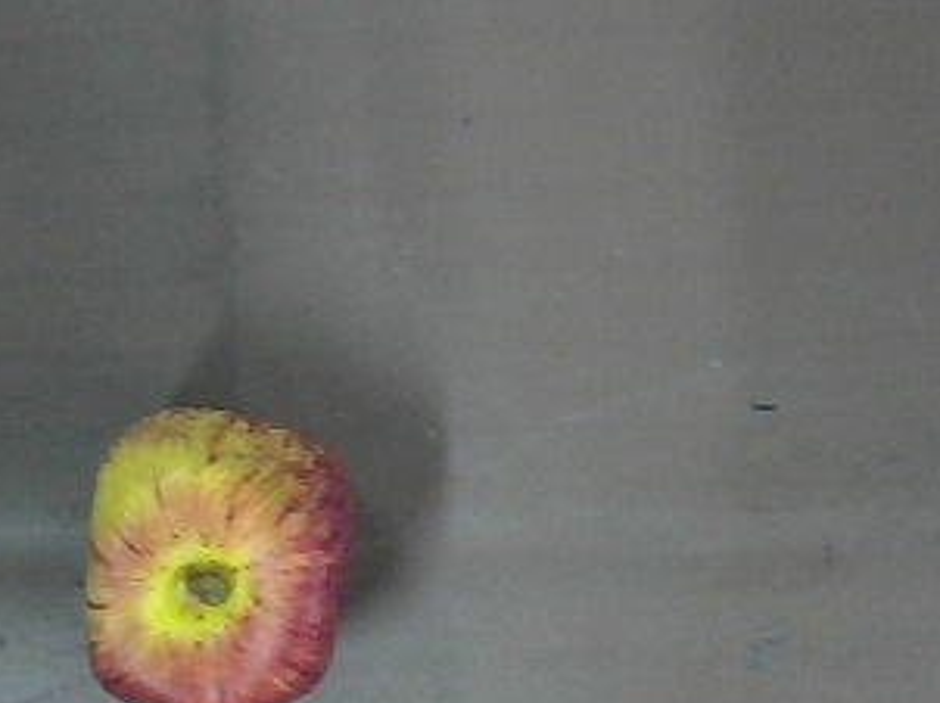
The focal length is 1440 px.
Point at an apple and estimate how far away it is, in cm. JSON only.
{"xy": [219, 511], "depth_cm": 30.4}
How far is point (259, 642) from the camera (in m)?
0.308
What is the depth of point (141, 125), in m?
0.358
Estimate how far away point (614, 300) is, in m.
0.358
